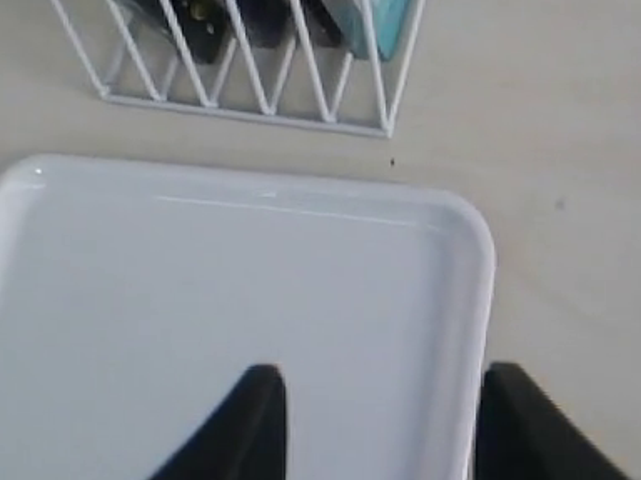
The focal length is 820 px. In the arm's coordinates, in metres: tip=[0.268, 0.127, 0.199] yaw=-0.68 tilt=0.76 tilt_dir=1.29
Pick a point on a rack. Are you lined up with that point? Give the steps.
Rack: pixel (302, 85)
Spot straight below the gripper: (564, 469)
Offset right in the picture ≈ -0.114 m
Offset up in the picture ≈ 0.176 m
Picture right, in the arm's axes = (cos(yaw), sin(yaw)) = (cos(-0.68), sin(-0.68)) = (0.778, -0.629)
Picture up, in the arm's axes = (-sin(yaw), cos(yaw)) = (0.629, 0.778)
Move = offset right · picture right + offset up · picture up = -0.114 · (0.778, -0.629) + 0.176 · (0.629, 0.778) = (0.022, 0.209) m
New position = tip + move = (0.268, 0.127) + (0.022, 0.209) = (0.290, 0.336) m
Length of the move = √(0.022² + 0.209²) = 0.210 m
Lined up (within 0.02 m)? 0.210 ≥ 0.02, so no
